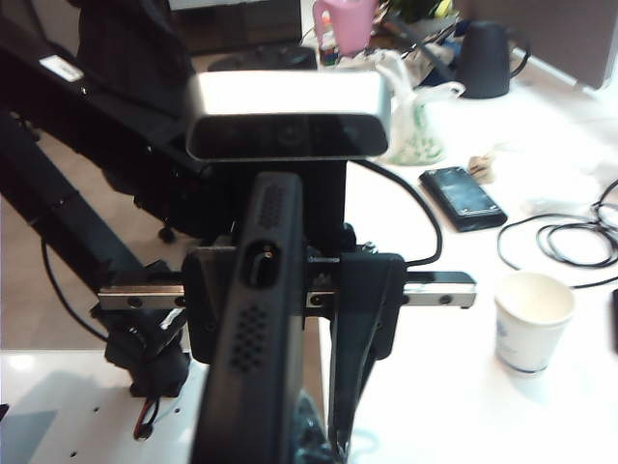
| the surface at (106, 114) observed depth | 11.5 inches |
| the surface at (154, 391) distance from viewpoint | 18.3 inches |
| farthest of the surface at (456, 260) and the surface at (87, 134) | the surface at (456, 260) |
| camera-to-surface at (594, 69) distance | 41.5 inches |
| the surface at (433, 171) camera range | 31.7 inches |
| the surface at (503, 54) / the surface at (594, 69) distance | 8.3 inches |
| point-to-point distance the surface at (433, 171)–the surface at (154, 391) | 23.0 inches |
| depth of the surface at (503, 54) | 43.7 inches |
